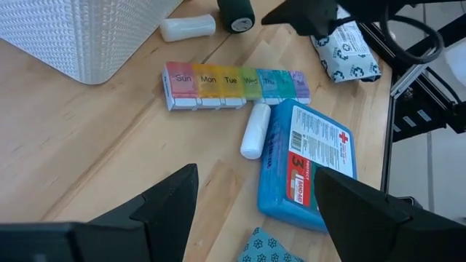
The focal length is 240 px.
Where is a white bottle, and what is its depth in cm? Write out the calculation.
Pixel: (255, 131)
Edges: (248, 159), (262, 102)
Apparent size = √((262 − 248)² + (159 − 102)²) = 59 px
Real size ≈ 8.0 cm
Distance from the camera = focal length × real size ÷ apparent size = 240 × 8.0 ÷ 59 = 32.5 cm
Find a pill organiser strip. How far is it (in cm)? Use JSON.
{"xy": [237, 86], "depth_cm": 31.2}
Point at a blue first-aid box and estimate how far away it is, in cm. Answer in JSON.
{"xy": [306, 167], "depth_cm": 28.7}
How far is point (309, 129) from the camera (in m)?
0.32
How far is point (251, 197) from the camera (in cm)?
28.5
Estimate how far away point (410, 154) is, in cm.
233.8
